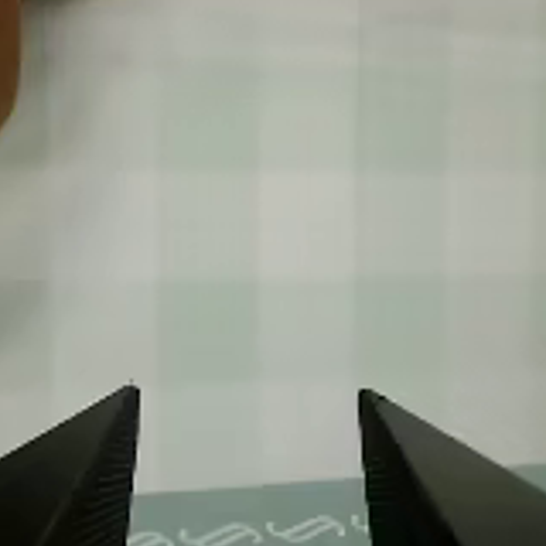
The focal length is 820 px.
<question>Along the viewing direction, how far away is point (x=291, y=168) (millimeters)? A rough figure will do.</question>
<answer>The photo places point (x=291, y=168) at a depth of 330 millimetres.</answer>
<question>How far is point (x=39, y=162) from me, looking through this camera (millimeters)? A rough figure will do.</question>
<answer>Point (x=39, y=162) sits 308 millimetres from the camera.</answer>
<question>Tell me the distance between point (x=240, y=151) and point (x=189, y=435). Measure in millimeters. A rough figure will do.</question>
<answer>From point (x=240, y=151) to point (x=189, y=435) it is 114 millimetres.</answer>
